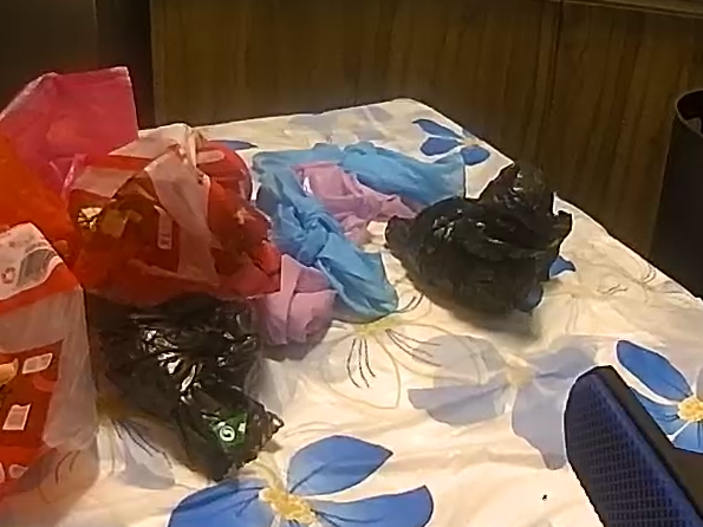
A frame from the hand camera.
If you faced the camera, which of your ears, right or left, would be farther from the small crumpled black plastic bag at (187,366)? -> left
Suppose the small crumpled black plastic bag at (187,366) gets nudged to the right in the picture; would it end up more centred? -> yes
